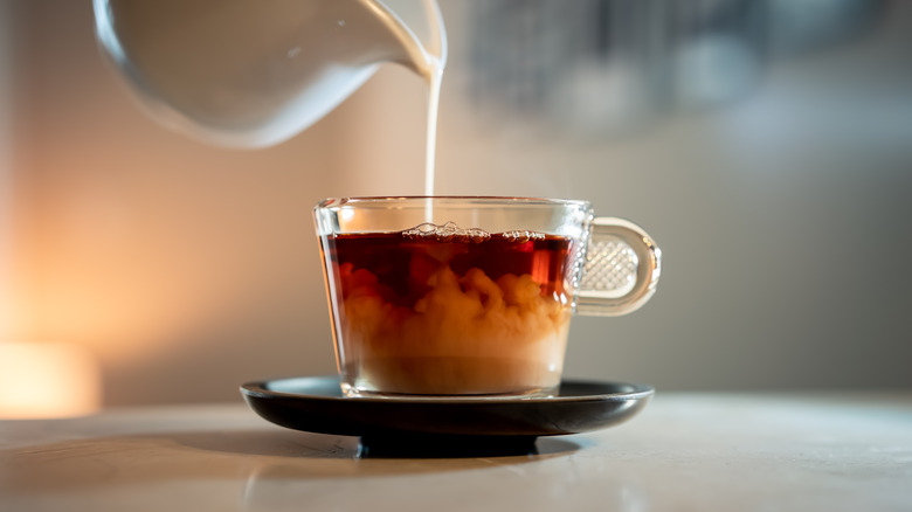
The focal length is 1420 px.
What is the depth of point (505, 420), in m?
0.42
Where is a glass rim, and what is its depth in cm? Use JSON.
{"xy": [450, 198], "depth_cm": 45.1}
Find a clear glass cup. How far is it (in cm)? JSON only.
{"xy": [470, 290], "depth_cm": 45.9}
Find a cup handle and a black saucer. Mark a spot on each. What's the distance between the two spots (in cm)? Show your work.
Cup handle: pixel (617, 269), depth ~ 50.7 cm
Black saucer: pixel (444, 415), depth ~ 41.6 cm
Gap across the image ~ 7.4 cm
Depth gap = 50.7 - 41.6 = 9.1 cm
Straight-line distance = sqrt(gap across the image**2 + depth gap**2) = sqrt(7.4**2 + 9.1**2) = 11.7 cm
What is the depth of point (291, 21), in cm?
48.7
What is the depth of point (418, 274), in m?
0.46
